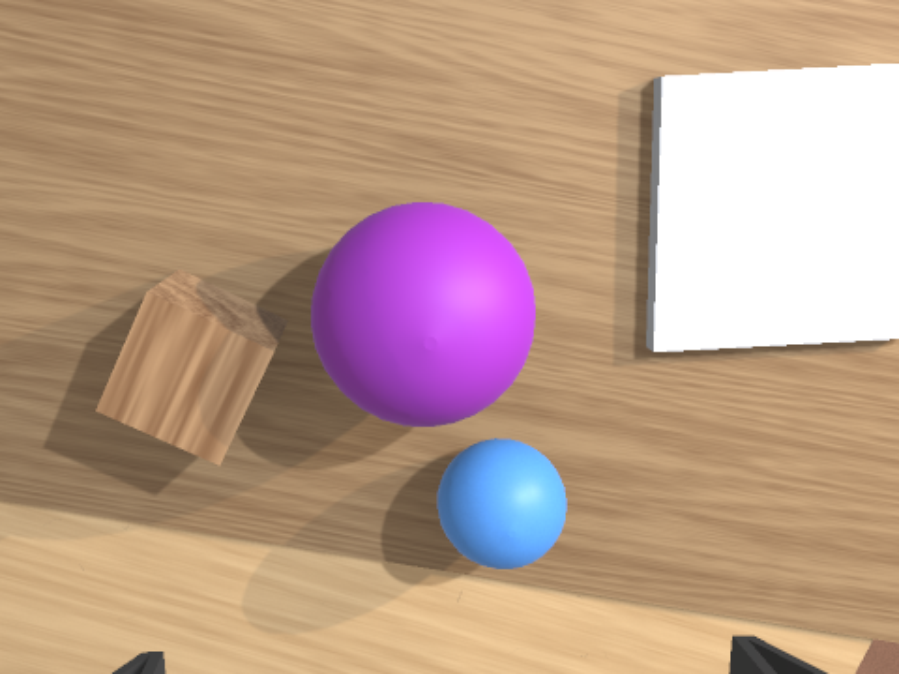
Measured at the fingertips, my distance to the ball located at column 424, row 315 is 10.8 centimeters.
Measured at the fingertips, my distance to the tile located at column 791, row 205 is 21.1 centimeters.
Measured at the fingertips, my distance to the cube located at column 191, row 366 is 14.5 centimeters.
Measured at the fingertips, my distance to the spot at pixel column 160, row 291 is 15.8 centimeters.
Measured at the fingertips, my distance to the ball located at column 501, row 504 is 13.9 centimeters.
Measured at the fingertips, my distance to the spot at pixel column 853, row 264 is 22.2 centimeters.
